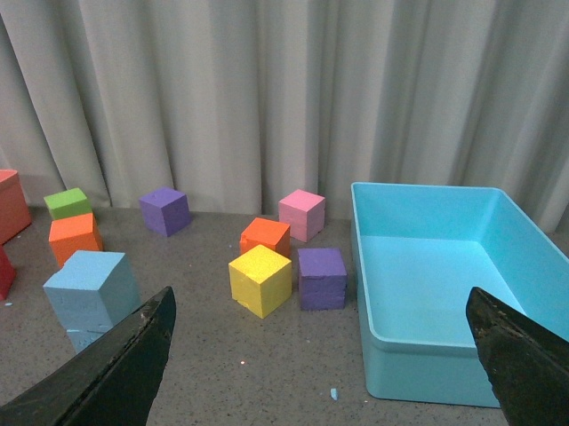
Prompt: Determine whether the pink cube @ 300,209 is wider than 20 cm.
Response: Nope.

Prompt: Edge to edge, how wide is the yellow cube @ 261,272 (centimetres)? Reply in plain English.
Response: The yellow cube @ 261,272 measures 9.1 cm across.

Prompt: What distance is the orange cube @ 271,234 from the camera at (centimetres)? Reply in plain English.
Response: The distance from the camera to the orange cube @ 271,234 comes out to 52.2 cm.

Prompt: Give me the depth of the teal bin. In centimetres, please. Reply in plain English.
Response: From the viewpoint of this photo, the teal bin is 61.4 cm away.

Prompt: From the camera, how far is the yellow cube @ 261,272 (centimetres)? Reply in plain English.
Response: The distance from the camera to the yellow cube @ 261,272 comes out to 44.8 cm.

